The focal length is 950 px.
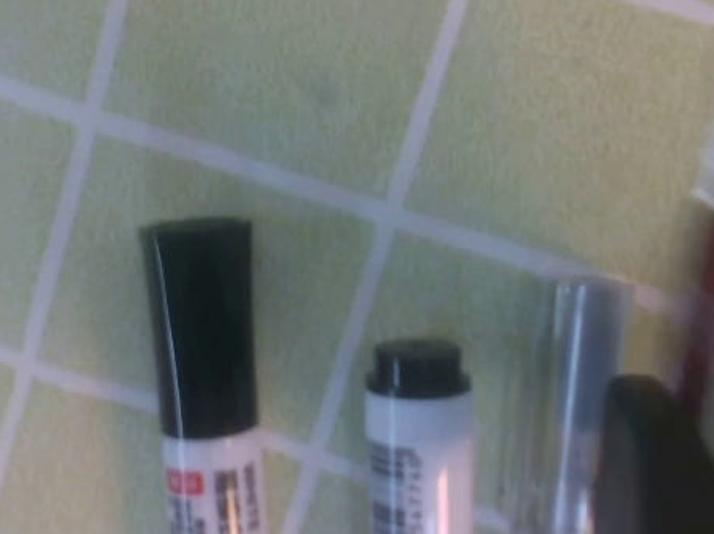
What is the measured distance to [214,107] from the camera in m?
0.147

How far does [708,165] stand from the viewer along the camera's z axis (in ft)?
0.459

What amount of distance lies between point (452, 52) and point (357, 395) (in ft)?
0.180

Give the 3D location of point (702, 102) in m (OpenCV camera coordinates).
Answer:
(0.050, -0.024, 0.139)

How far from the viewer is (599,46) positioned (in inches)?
5.49

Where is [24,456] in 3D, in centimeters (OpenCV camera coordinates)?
(-5.6, 3.2, 15.9)

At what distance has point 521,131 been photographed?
0.142 meters

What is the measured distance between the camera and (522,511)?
148mm

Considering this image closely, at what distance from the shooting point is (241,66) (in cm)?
14.6

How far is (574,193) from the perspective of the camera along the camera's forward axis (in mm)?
142

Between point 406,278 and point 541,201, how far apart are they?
2.3 cm

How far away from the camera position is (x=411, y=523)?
139 millimetres

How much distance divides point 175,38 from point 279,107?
1.9cm

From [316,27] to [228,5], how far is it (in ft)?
0.046

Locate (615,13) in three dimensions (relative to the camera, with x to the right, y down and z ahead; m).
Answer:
(0.037, -0.037, 0.139)

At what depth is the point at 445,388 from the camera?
5.41 inches

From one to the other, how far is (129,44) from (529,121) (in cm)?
6.2

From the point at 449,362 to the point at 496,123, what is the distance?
3.6 cm
